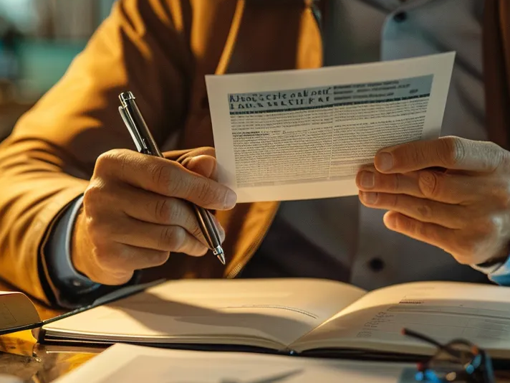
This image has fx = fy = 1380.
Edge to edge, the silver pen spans 1.1 centimetres.
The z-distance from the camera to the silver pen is 92.4 centimetres.
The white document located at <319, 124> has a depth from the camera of 86.8 centimetres.
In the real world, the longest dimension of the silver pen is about 13.4 centimetres.
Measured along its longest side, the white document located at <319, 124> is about 15.3 centimetres.
